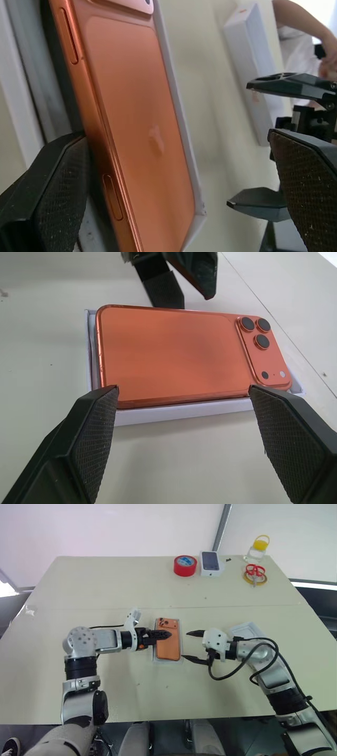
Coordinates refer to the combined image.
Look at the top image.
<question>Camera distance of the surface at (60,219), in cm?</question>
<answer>It's about 6.8 cm away.</answer>
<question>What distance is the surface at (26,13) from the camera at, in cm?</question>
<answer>That's 9.6 cm.</answer>
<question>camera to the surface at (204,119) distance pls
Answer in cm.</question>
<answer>The surface at (204,119) sits about 24.5 cm away.</answer>
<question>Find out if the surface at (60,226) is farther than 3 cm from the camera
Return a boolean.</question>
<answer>True</answer>
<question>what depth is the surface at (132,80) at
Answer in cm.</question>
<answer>The camera is 11.2 cm from the surface at (132,80).</answer>
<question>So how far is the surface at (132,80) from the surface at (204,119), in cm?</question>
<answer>Roughly 14.1 cm in a straight line.</answer>
